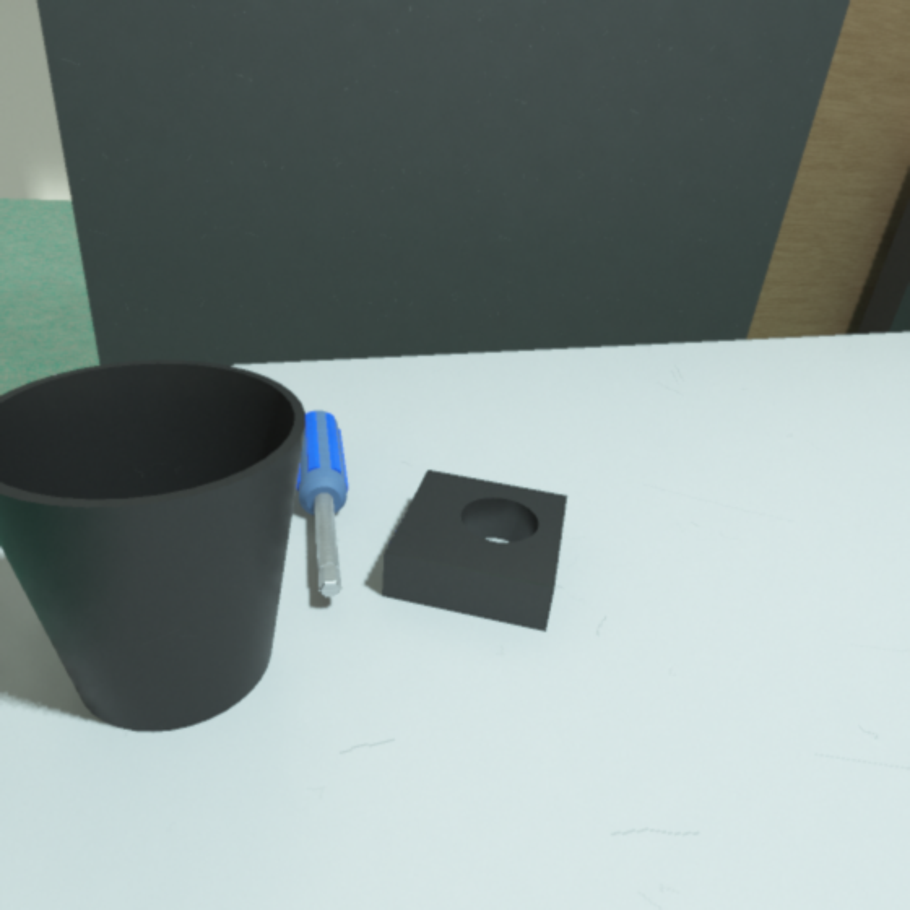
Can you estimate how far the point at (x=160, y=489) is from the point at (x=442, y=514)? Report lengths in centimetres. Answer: 10.2
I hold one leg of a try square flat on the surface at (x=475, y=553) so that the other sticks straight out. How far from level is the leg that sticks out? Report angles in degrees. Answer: 90
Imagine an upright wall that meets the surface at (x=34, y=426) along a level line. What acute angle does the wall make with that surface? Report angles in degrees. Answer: 9
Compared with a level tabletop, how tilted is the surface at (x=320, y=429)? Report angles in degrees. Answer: 7
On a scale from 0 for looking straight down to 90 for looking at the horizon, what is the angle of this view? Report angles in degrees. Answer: 61
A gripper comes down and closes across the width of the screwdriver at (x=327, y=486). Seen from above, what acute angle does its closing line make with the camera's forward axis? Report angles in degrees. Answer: 78
